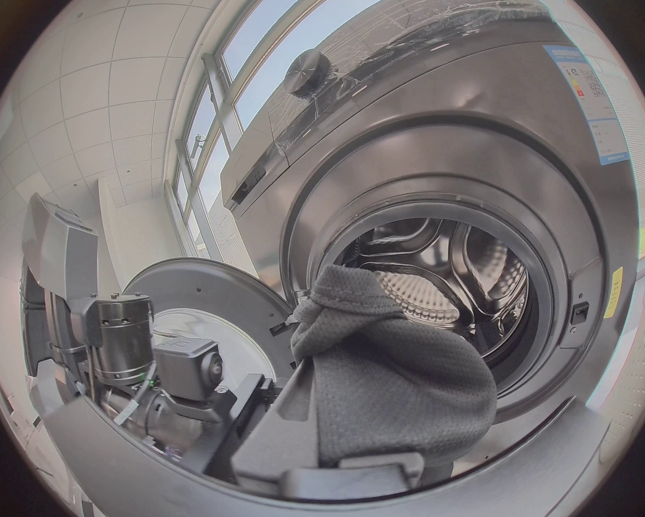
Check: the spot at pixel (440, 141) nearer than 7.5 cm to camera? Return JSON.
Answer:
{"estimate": false}
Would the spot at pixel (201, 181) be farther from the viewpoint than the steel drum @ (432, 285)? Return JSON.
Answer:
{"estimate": true}
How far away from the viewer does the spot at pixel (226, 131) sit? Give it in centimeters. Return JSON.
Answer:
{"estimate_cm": 115.1}
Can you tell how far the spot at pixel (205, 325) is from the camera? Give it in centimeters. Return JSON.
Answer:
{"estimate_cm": 25.5}
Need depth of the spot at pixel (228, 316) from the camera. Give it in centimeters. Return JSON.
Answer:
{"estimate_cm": 26.2}
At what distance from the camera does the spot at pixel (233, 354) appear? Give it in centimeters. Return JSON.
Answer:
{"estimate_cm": 26.6}
